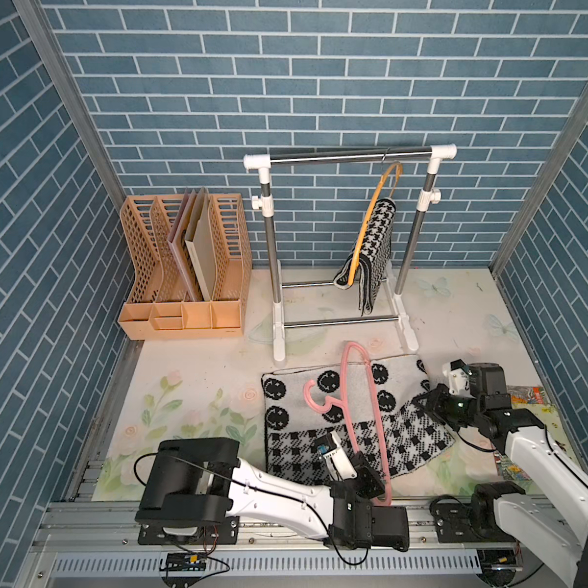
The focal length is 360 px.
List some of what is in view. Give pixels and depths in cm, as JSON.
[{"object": "white steel clothes rack", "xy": [409, 336], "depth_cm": 101.2}]
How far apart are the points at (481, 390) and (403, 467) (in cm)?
25.5
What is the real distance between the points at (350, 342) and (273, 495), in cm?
60.1
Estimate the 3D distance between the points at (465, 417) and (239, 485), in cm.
48.3
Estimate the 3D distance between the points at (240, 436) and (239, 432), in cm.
1.0
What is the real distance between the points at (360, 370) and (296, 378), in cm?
17.2
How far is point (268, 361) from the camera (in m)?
1.004
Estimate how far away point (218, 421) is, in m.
0.897
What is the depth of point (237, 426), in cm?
88.8
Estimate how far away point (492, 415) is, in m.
0.632
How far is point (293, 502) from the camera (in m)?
0.480
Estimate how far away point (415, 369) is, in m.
0.948
